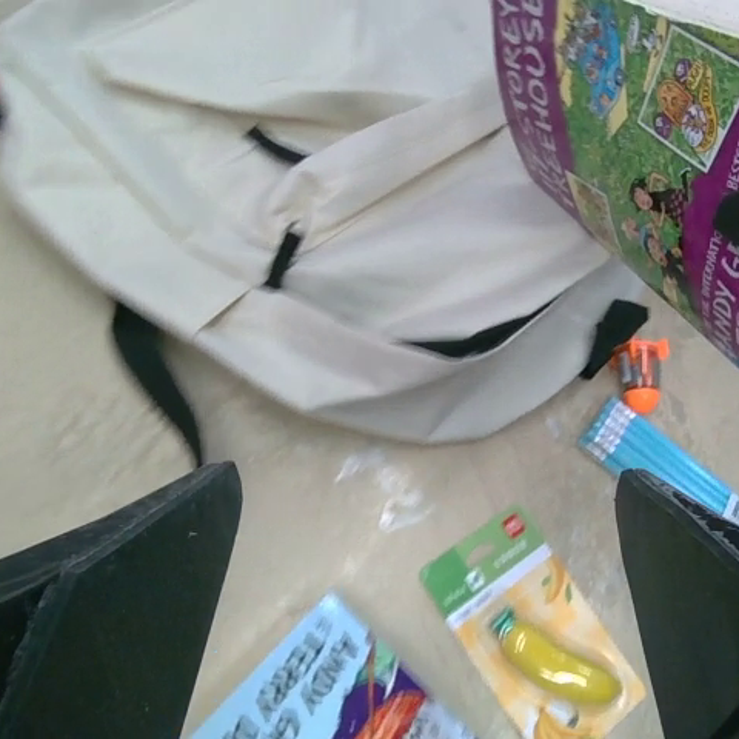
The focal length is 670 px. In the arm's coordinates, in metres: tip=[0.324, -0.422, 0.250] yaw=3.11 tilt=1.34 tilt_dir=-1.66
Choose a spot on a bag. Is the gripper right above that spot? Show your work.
Bag: pixel (371, 268)
Spot straight below the gripper: (337, 619)
Offset right in the image ~ -0.002 m
Offset up in the image ~ 0.184 m
Image right, in the arm's axes = (cos(yaw), sin(yaw)) = (cos(3.11), sin(3.11)) = (-1.000, 0.032)
Image up, in the arm's axes = (-sin(yaw), cos(yaw)) = (-0.032, -1.000)
Move = offset right * image right + offset up * image up = -0.002 * (-1.000, 0.032) + 0.184 * (-0.032, -1.000) = (-0.004, -0.184) m
Target = tip + move = (0.324, -0.422) + (-0.004, -0.184) = (0.320, -0.606) m
Length of the move = sqrt((-0.004)**2 + (-0.184)**2) = 0.184 m
Lined up (within 0.02 m)? 0.184 >= 0.02, so no
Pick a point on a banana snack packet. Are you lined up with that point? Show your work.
Banana snack packet: pixel (558, 673)
Spot straight below the gripper: (337, 619)
Offset right in the image ~ 0.121 m
Offset up in the image ~ -0.021 m
Image right, in the arm's axes = (cos(yaw), sin(yaw)) = (cos(3.11), sin(3.11)) = (-1.000, 0.032)
Image up, in the arm's axes = (-sin(yaw), cos(yaw)) = (-0.032, -1.000)
Move = offset right * image right + offset up * image up = 0.121 * (-1.000, 0.032) + (-0.021) * (-0.032, -1.000) = (-0.120, 0.025) m
Target = tip + move = (0.324, -0.422) + (-0.120, 0.025) = (0.204, -0.397) m
Length of the move = sqrt((-0.120)**2 + 0.025**2) = 0.123 m
Lined up (within 0.02 m)? 0.123 >= 0.02, so no
